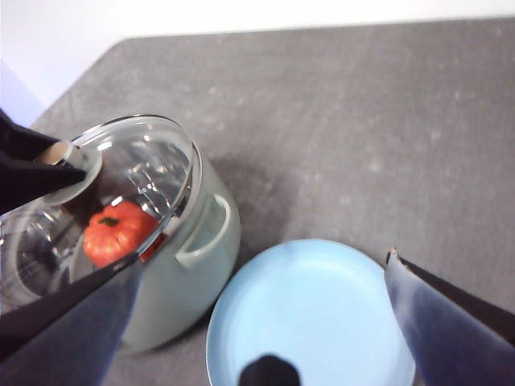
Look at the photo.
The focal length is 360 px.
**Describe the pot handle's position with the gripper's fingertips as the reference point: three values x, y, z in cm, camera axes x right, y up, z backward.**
(-6.8, -3.4, -19.3)

